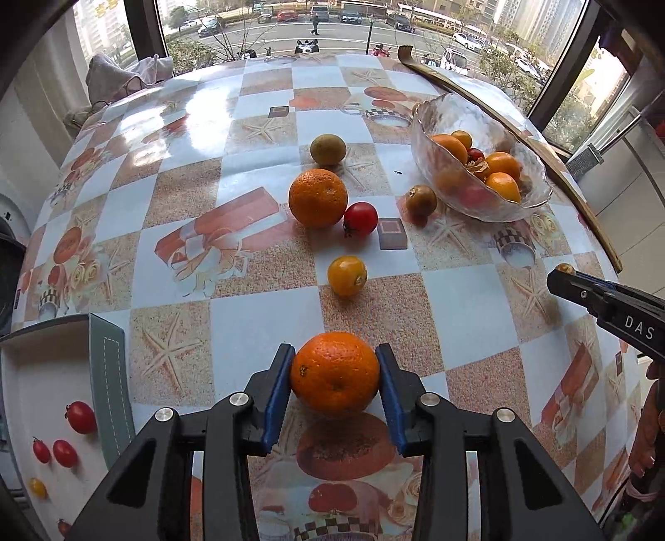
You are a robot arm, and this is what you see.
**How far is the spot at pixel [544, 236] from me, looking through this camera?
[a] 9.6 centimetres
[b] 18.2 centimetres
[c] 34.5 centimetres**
[b]

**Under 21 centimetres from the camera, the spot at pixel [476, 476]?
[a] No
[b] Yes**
[b]

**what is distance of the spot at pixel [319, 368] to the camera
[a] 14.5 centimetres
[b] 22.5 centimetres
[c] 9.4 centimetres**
[c]

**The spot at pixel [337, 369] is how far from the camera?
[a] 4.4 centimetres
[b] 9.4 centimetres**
[b]

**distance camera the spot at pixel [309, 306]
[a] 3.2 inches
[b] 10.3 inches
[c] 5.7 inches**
[c]

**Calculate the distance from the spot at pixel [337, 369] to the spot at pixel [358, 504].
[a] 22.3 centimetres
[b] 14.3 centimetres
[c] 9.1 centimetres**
[c]

